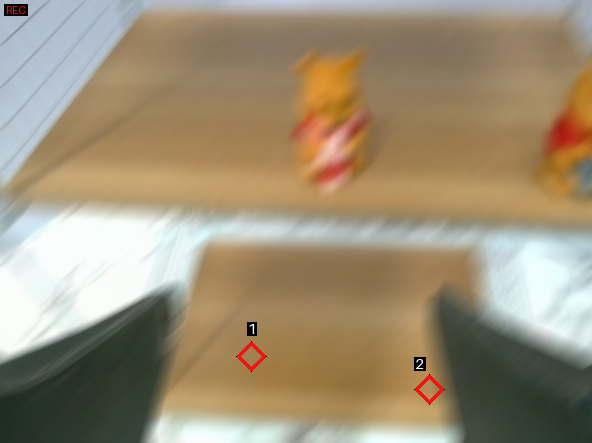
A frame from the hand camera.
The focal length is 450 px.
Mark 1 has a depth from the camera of 40.0cm.
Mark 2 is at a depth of 36.9cm.
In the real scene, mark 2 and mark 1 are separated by 15.7cm, point to point.
